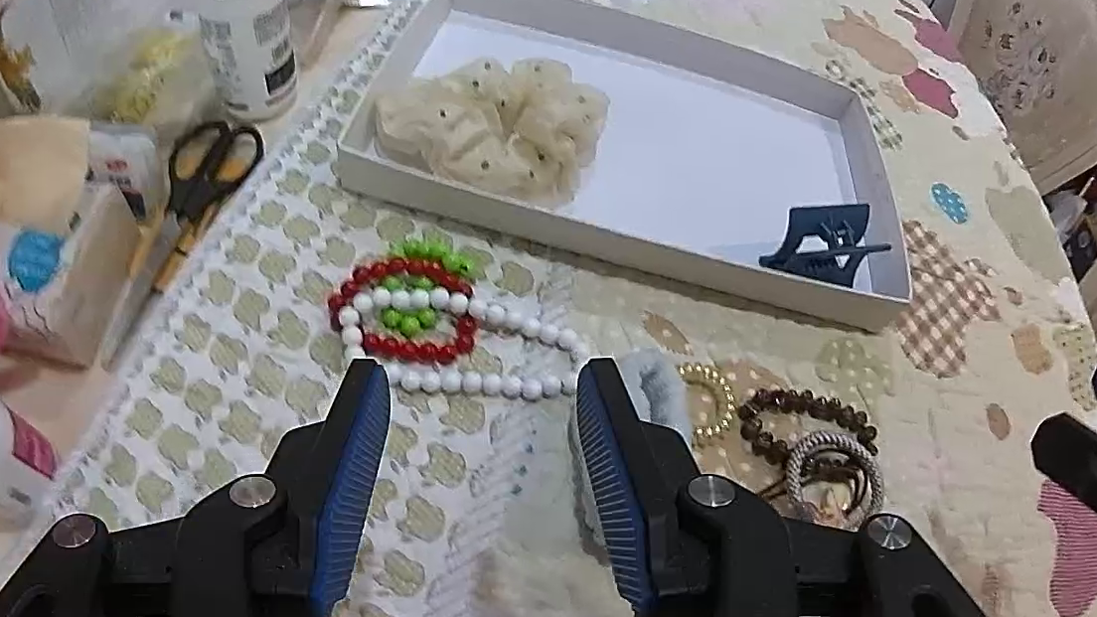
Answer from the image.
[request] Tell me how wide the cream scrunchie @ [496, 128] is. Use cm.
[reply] 12 cm
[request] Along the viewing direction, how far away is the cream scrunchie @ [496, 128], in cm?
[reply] 34 cm
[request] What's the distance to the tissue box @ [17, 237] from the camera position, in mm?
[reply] 236 mm
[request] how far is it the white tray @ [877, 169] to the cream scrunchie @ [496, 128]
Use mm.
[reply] 270 mm
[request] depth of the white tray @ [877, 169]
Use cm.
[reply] 36 cm
